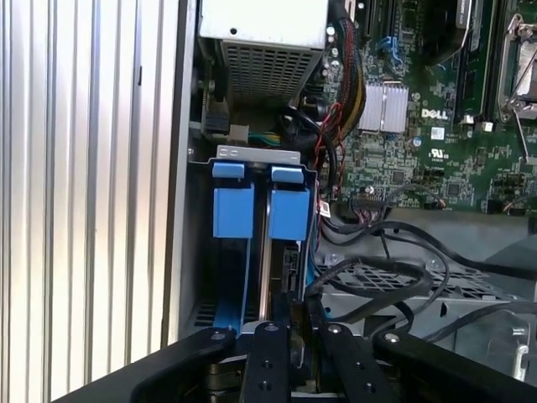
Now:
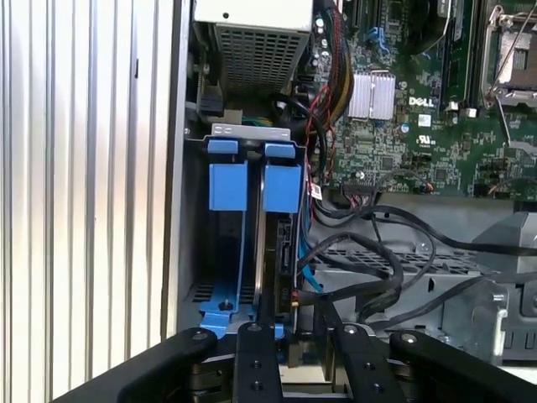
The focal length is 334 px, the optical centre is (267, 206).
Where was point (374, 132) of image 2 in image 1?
[385, 145]
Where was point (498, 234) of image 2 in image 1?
[515, 256]
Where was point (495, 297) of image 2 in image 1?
[515, 331]
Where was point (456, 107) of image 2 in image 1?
[471, 121]
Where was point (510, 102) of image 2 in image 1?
[528, 115]
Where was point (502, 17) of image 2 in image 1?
[521, 26]
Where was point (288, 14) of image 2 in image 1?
[300, 30]
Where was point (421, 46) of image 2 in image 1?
[437, 58]
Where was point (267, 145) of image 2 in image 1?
[274, 169]
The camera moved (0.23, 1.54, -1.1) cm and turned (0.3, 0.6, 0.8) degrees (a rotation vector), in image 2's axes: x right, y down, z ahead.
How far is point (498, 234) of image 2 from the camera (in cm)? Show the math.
Same point in image 1: (515, 256)
Lens distortion: small
With the camera's turn undone = (515, 256) rotated by (-0.3, -0.6, -0.8) degrees = (510, 254)
Disparity in y = 254 - 234 = 20 px
Pixels from centre = 254 - 206 = 48 px
Depth = (focal length × move down - pixels from centre × move ahead) / disparity = (334 × 1.54 - 48 × (-1.1)) / 20 = (514.36 - (-52.8)) / 20 = 567.16 / 20 = 28.4 cm
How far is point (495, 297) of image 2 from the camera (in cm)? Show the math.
Same point in image 1: (515, 331)
Lens distortion: small
With the camera's turn undone = (515, 331) rotated by (-0.3, -0.6, -0.8) degrees = (512, 329)
Disparity in y = 329 - 297 = 32 px
Pixels from centre = 329 - 206 = 123 px
Depth = (focal length × move down - pixels from centre × move ahead) / disparity = (334 × 1.54 - 123 × (-1.1)) / 32 = (514.36 - (-135.3)) / 32 = 649.66 / 32 = 20.3 cm
